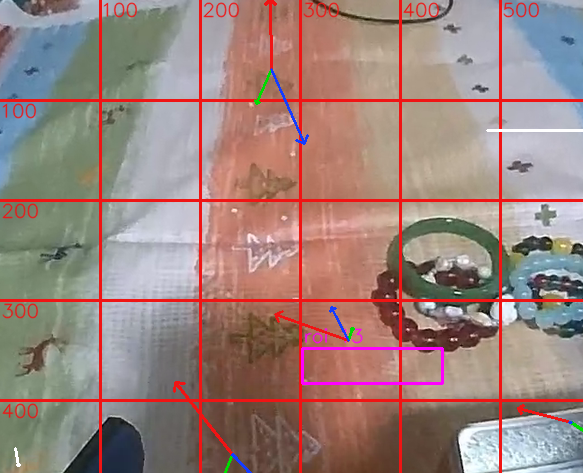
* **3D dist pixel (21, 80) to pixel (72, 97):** 9.9 cm
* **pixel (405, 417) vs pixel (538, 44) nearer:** Pixel (405, 417)
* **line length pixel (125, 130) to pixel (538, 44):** 42.7 cm
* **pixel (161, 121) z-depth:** 45.4 cm
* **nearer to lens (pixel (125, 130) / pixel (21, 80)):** Pixel (125, 130)
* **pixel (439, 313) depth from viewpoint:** 31.0 cm
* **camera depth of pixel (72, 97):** 49.8 cm
